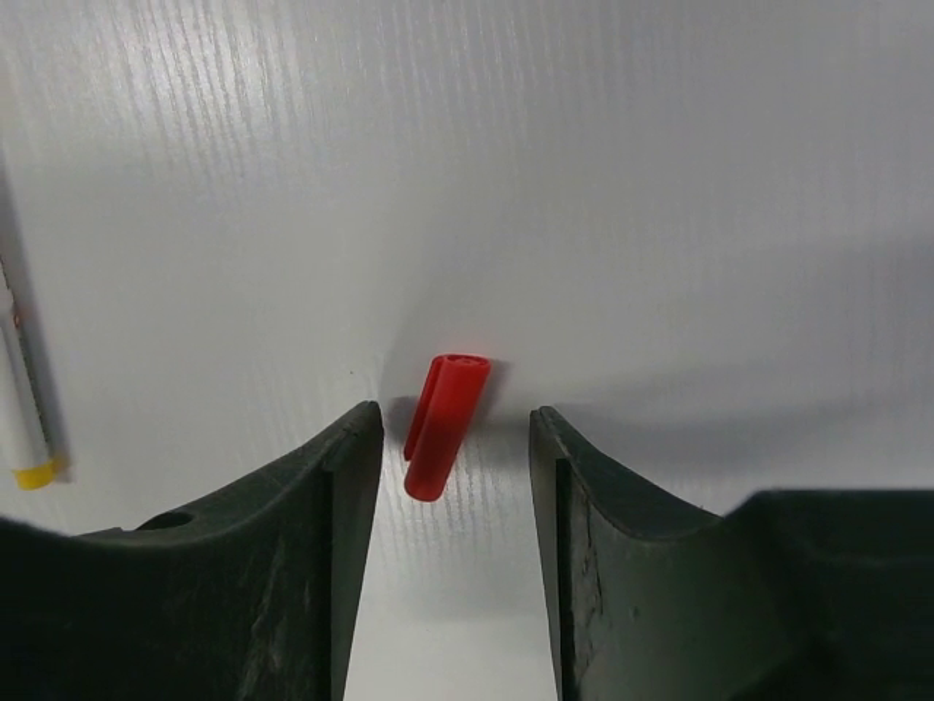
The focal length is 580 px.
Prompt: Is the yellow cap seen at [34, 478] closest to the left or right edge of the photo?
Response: Left

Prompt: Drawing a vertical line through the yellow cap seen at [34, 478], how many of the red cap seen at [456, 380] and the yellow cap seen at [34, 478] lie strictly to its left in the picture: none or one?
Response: None

